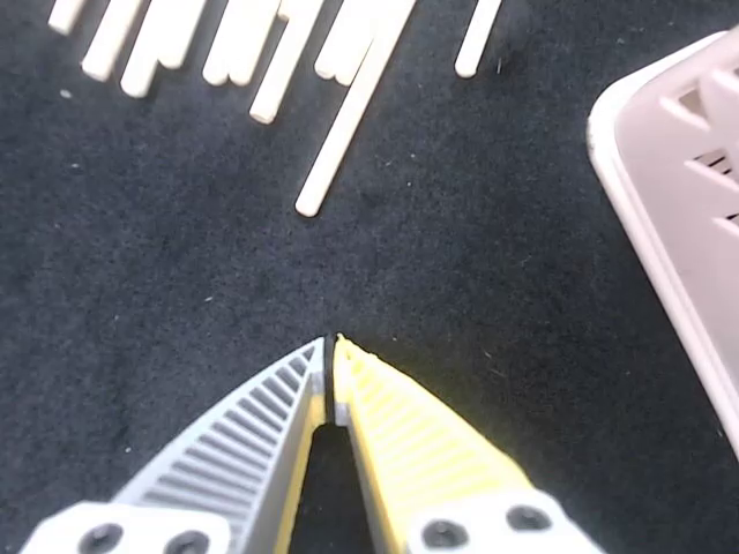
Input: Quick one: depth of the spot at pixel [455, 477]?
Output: Its depth is about 8.6 cm.
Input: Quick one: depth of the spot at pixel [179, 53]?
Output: Its depth is about 15.3 cm.
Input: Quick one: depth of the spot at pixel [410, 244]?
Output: Its depth is about 15.6 cm.
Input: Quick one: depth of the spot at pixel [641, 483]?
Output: Its depth is about 16.2 cm.
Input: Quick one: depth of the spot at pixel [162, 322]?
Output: Its depth is about 14.8 cm.
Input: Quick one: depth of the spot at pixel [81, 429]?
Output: Its depth is about 14.4 cm.
